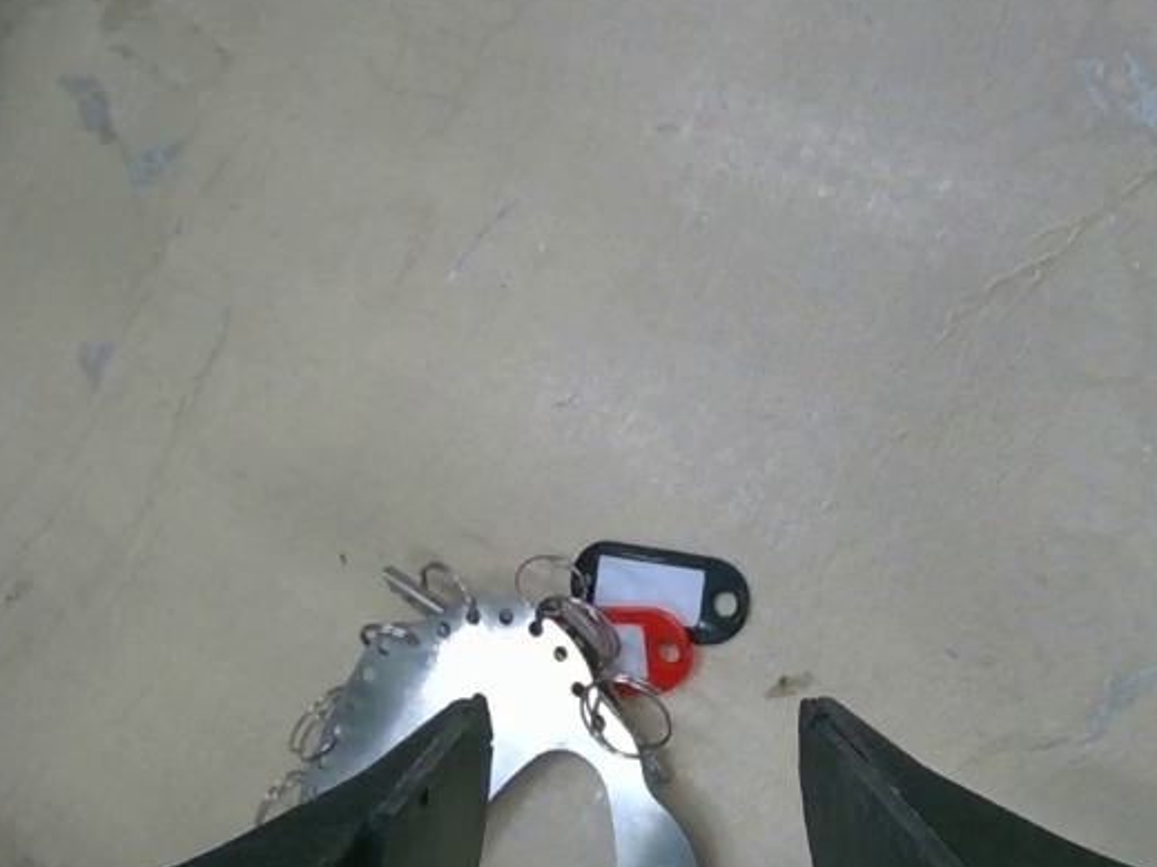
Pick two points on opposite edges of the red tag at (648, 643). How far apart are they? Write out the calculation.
Real span ≈ 1.9 cm
Endpoints: (648, 607), (648, 680)
Span in the image = 680 - 607 = 73 px
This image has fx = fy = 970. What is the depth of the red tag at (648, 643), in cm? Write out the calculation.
Distance = focal length × real span / span in the image = 970 × 1.9 / 73 = 25.2 cm
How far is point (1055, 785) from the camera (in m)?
0.210
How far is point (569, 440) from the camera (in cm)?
26.2
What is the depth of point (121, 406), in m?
0.328
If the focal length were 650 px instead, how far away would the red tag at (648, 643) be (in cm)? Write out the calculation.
Distance = focal length × real span / span in the image = 650 × 1.9 / 73 = 16.9 cm
